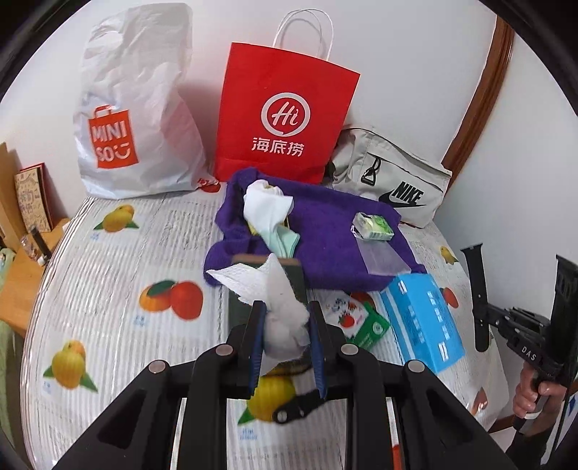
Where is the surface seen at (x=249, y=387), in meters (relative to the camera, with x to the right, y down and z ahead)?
(-0.012, 0.044, 0.062)

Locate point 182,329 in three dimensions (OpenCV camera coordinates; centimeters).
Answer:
(-11.7, 8.9, 22.2)

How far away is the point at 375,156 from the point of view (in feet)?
1.361

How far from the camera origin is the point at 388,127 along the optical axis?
1.613 ft

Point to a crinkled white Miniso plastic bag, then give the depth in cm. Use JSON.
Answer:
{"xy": [137, 108], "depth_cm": 19.5}

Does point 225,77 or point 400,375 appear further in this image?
point 225,77

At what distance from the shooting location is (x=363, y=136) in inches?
15.58

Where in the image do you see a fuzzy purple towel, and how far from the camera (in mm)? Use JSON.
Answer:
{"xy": [325, 238], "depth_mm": 378}

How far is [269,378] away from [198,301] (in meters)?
0.123

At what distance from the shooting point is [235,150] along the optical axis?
37.4 cm

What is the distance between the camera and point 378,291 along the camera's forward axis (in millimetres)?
332

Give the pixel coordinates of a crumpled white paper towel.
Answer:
(278,307)

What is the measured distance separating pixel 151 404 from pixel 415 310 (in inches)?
12.02

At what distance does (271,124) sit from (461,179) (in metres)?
0.674

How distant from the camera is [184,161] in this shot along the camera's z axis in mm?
322

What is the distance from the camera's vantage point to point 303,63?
0.263 metres

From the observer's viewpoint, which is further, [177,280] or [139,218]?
[139,218]

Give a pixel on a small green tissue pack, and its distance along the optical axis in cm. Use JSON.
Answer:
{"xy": [372, 225], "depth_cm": 39.6}

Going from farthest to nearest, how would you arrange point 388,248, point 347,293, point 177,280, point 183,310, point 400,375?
point 388,248 > point 347,293 > point 177,280 > point 183,310 > point 400,375

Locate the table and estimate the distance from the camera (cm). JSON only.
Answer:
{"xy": [108, 260], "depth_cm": 24.1}

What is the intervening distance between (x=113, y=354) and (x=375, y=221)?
479 mm

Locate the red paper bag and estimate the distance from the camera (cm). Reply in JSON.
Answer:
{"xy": [285, 112], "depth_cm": 32.8}

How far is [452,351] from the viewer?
0.218m
